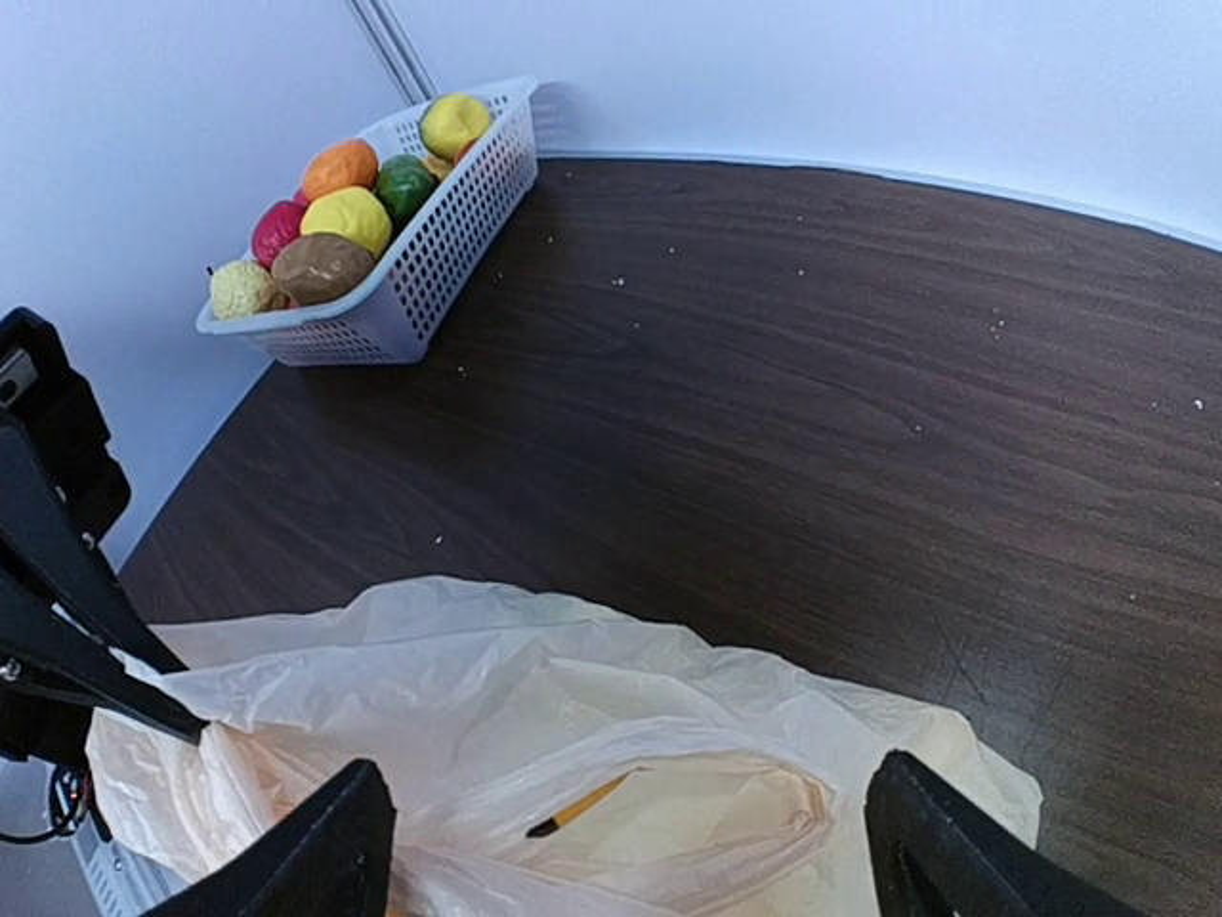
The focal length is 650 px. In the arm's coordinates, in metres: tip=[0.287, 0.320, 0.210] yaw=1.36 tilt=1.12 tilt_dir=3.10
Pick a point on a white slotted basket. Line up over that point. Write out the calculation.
White slotted basket: pixel (384, 323)
Spot straight below the gripper: (783, 850)
Offset right in the image ≈ -0.231 m
Offset up in the image ≈ 0.352 m
Image right, in the arm's axes = (cos(yaw), sin(yaw)) = (cos(1.36), sin(1.36)) = (0.209, 0.978)
Image up, in the arm's axes = (-sin(yaw), cos(yaw)) = (-0.978, 0.209)
Move = offset right * image right + offset up * image up = -0.231 * (0.209, 0.978) + 0.352 * (-0.978, 0.209) = (-0.393, -0.152) m
New position = tip + move = (0.287, 0.320) + (-0.393, -0.152) = (-0.106, 0.168) m
Length of the move = sqrt((-0.393)^2 + (-0.152)^2) = 0.421 m
Lined up to begin with (within 0.02 m)? 0.421 >= 0.02, so no
